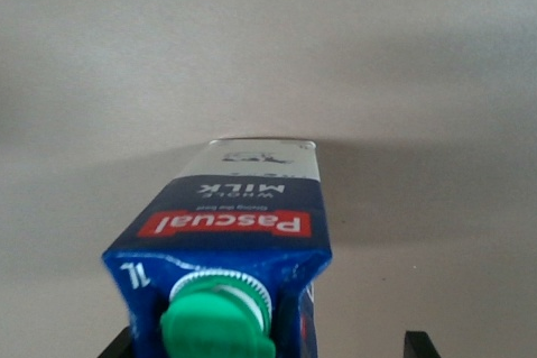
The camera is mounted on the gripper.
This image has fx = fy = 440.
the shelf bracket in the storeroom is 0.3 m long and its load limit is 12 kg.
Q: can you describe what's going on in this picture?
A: a blue and white milk carton with a green screw cap is seen from above, with its printing upside down in the view. it's on a plain beige-grey surface with soft shadows around it. dark gripper tips poke in at the bottom edge.
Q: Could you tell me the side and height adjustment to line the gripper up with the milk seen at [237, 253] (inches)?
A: left 0.4 and up 1.8
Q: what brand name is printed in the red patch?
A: pascual
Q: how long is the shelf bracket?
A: 0.3 m
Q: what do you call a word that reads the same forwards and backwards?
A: a palindrome
